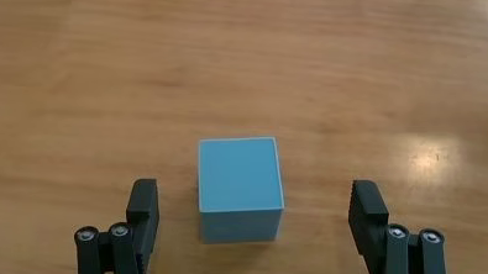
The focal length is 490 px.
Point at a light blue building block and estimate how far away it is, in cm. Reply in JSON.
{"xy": [242, 199], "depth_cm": 17.4}
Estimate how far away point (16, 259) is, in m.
0.190
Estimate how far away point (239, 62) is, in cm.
25.6
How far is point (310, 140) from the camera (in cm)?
22.5
